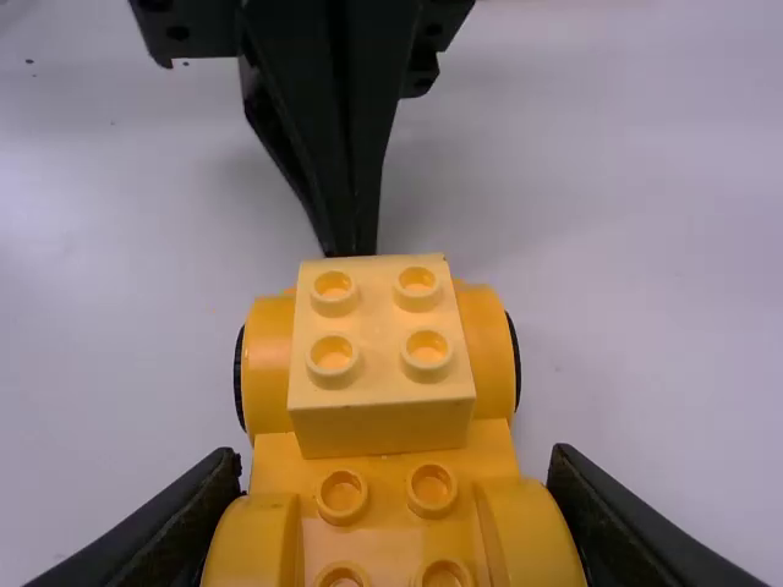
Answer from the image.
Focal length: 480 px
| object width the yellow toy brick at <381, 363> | 3.1cm |
